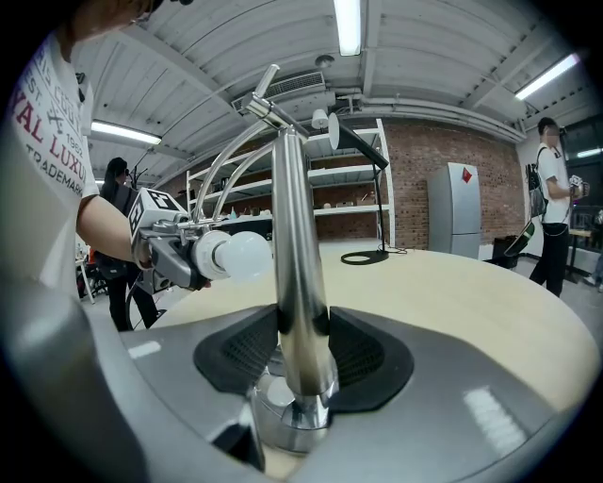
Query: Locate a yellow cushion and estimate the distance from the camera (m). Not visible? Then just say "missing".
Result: missing
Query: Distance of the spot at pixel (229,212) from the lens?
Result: About 2.42 meters
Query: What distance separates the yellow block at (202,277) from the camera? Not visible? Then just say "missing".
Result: missing
